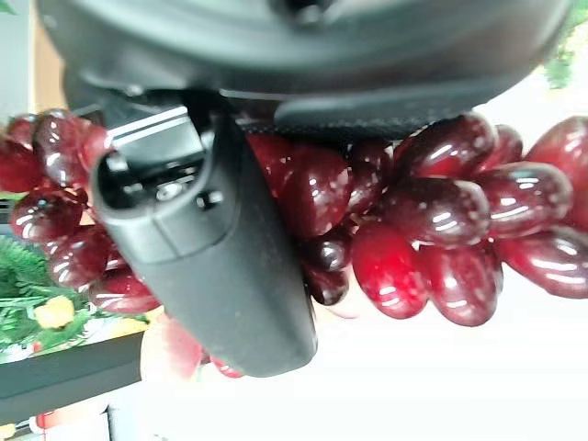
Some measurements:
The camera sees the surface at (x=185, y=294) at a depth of 6.1 centimetres.
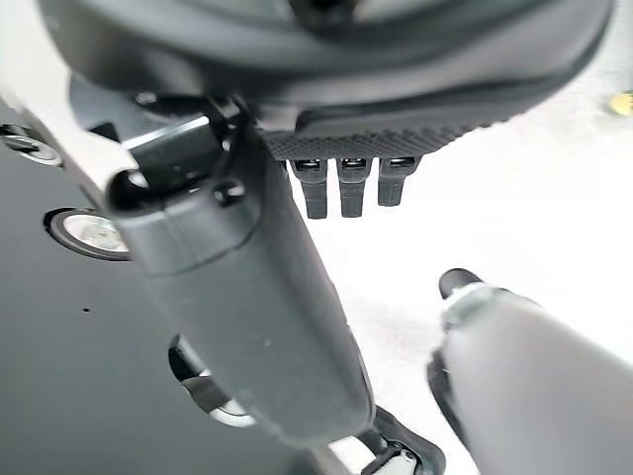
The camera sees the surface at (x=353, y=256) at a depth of 52.8 centimetres.
